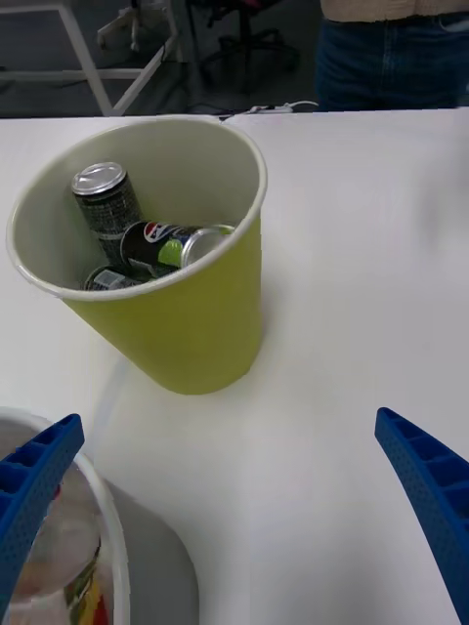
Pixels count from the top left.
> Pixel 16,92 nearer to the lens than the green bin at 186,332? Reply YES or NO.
NO
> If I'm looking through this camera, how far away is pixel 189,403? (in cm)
About 44 cm
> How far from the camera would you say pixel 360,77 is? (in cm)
About 82 cm
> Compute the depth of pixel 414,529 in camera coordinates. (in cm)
About 34 cm
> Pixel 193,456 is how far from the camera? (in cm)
About 40 cm
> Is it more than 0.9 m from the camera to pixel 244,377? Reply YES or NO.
NO
